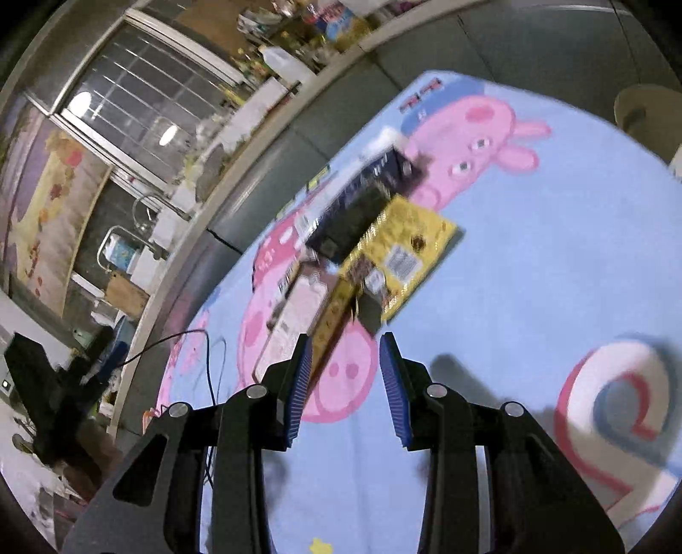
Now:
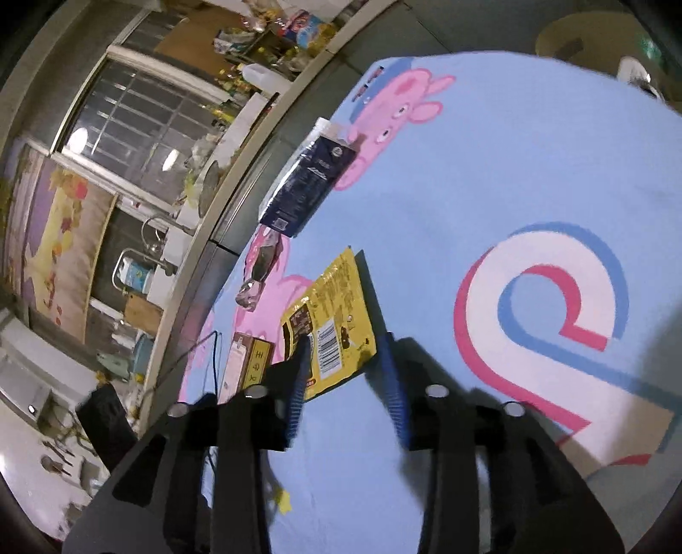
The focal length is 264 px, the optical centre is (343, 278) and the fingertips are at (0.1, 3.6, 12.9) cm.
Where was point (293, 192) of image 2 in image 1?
[350, 210]
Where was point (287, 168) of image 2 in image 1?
[337, 175]
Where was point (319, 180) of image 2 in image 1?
[382, 200]
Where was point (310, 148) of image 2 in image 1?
[381, 164]
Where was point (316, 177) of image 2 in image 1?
[380, 195]
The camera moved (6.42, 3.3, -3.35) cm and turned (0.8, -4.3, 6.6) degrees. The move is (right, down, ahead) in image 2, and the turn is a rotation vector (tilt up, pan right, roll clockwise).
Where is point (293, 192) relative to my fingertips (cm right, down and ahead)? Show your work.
In image 1: (350, 210)
Lens distortion: small
Corrected for the turn = (350, 210) rotated by (-0.8, 4.3, -6.6) degrees = (362, 212)
Shift in x = 362 - 293 = 69 px
Pixels from centre = 362 - 343 = 19 px
Depth = (focal length * move right - pixels from centre * move ahead) / shift = (264 * 6.42 - 19 * (-3.35)) / 69 = (1694.88 - (-63.65)) / 69 = 1758.53 / 69 = 25.5 cm
Right of the camera ~ -5.1 cm
Down from the camera ~ -8.7 cm
From the fingertips = (right, down, depth) - fingertips = (-5.1, -8.7, 25.5) - (0.1, 3.6, 12.9) = (-5.2, -12.3, 12.6) cm
Between the fingers? no
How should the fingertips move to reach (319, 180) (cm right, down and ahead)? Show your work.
In image 1: (382, 200)
Lens distortion: small
Corrected for the turn = (382, 200) rotated by (-0.8, 4.3, -6.6) degrees = (393, 198)
Shift in x = 393 - 319 = 74 px
Pixels from centre = 393 - 343 = 50 px
Depth = (focal length * move right - pixels from centre * move ahead) / shift = (264 * 6.42 - 50 * (-3.35)) / 74 = (1694.88 - (-167.5)) / 74 = 1862.38 / 74 = 25.2 cm
Right of the camera ~ -2.3 cm
Down from the camera ~ -9.8 cm
From the fingertips = (right, down, depth) - fingertips = (-2.3, -9.8, 25.2) - (0.1, 3.6, 12.9) = (-2.4, -13.4, 12.3) cm
Between the fingers? no
